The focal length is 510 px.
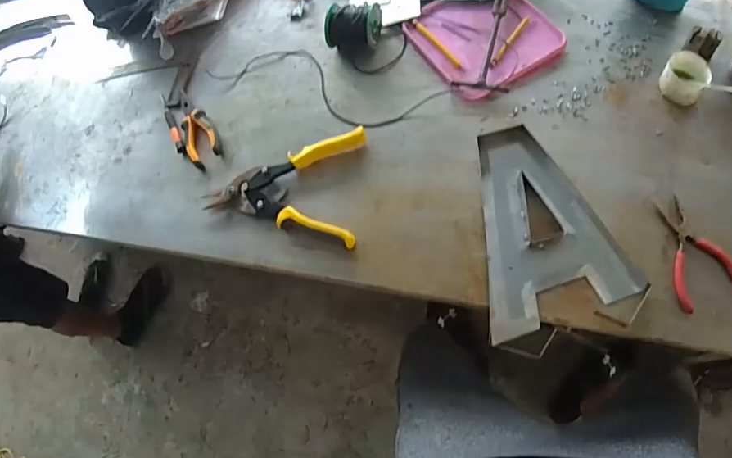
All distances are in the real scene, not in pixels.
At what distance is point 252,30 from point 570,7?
509mm

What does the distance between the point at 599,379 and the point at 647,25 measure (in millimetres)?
857

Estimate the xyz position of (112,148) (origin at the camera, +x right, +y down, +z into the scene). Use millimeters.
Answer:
(-443, -154, 787)

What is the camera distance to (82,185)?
2.567 feet

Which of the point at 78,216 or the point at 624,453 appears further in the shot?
the point at 78,216

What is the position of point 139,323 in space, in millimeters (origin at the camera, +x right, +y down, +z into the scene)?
(-738, 261, 1481)

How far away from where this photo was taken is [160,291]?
4.917 feet

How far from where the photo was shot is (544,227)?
22.48 inches

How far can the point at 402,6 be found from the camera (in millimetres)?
731

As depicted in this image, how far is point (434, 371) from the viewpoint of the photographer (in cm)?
73.0

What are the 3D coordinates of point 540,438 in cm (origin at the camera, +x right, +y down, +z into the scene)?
(21.0, 25.6, 55.2)

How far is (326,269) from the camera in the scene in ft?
2.084

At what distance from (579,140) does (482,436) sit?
409 mm

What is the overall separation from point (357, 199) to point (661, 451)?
511 millimetres

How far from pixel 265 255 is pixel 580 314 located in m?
0.407

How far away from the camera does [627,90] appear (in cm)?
63.1

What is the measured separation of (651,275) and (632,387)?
313 mm

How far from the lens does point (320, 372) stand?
134.0cm

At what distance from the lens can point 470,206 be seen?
0.607 meters
